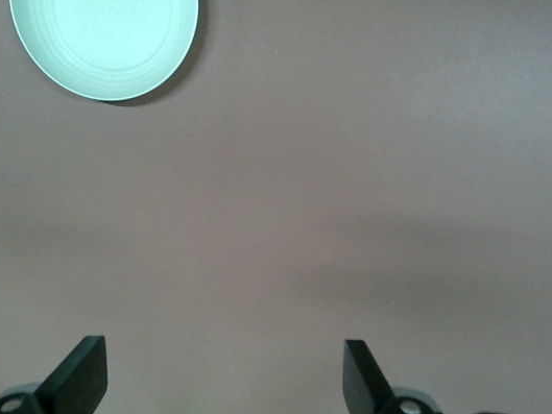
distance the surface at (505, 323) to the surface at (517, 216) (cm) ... 15.9
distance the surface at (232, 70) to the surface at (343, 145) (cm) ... 17.3
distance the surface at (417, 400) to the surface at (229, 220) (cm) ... 45.8
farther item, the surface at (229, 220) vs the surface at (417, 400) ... surface at (229, 220)
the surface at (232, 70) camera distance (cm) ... 50.7
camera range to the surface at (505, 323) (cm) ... 59.5
